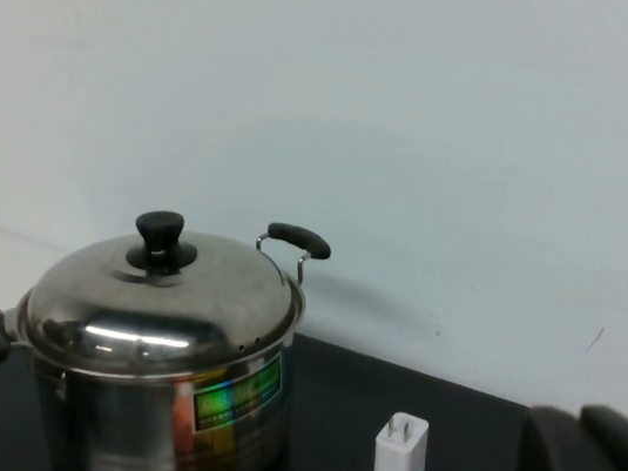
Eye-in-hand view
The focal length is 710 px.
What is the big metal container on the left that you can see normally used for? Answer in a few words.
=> Cooking food
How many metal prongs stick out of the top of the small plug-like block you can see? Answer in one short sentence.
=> There are two prongs.
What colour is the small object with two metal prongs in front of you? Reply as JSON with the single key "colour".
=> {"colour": "white"}
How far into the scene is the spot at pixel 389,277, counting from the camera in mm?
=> 748mm.
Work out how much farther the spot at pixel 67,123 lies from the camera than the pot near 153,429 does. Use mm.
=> 419mm.
